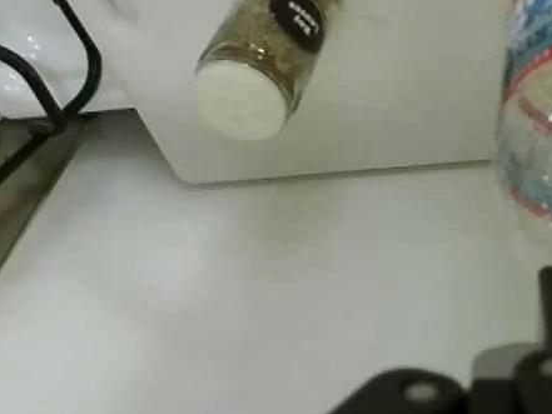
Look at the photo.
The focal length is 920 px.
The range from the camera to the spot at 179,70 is 0.512 m.
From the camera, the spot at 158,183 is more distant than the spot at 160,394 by 0.126 m.
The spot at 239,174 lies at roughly 0.555 m from the camera.
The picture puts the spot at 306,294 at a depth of 0.472 m.
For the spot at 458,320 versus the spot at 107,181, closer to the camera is the spot at 458,320.
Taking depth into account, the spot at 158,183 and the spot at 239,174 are 0.061 m apart.
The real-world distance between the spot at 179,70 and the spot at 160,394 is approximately 0.170 m.
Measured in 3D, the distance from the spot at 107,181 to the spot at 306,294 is 0.191 m.
